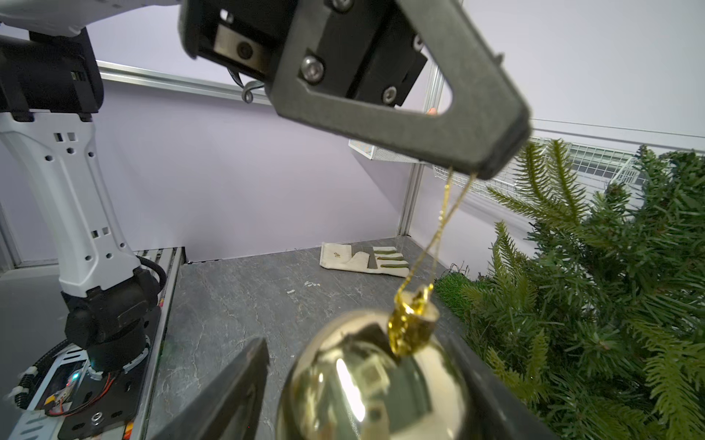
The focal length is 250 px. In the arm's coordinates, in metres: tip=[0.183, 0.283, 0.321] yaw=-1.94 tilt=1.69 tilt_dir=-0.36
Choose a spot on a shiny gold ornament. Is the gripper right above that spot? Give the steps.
Shiny gold ornament: at (373, 373)
Spot straight below the gripper: (355, 354)
Offset right in the picture ≈ 0.002 m
Offset up in the picture ≈ -0.023 m
Picture right, in the arm's axes = (cos(yaw), sin(yaw)) = (cos(-1.94), sin(-1.94)) = (-0.361, -0.933)
Picture up, in the arm's axes = (-sin(yaw), cos(yaw)) = (0.933, -0.361)
Move = offset right * picture right + offset up * picture up = 0.002 * (-0.361, -0.933) + (-0.023) * (0.933, -0.361) = (-0.022, 0.006) m
Goal = tip + move = (0.183, 0.283) + (-0.022, 0.006) = (0.161, 0.289) m
Length of the move = sqrt((-0.022)^2 + 0.006^2) = 0.023 m
Lined up (within 0.02 m)? 0.023 >= 0.02, so no
